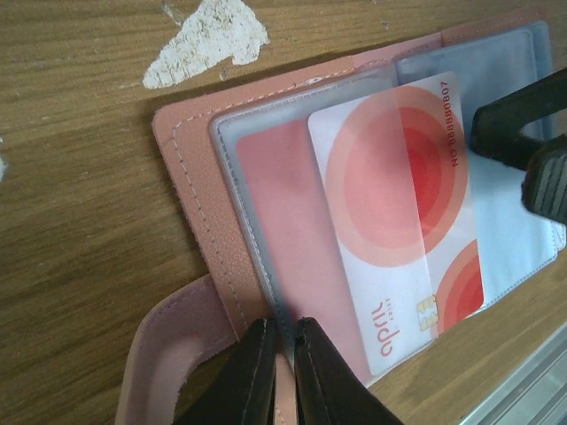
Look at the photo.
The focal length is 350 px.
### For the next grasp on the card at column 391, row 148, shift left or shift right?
right

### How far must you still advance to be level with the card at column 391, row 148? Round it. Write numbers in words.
three centimetres

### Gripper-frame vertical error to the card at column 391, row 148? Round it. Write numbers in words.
up by five centimetres

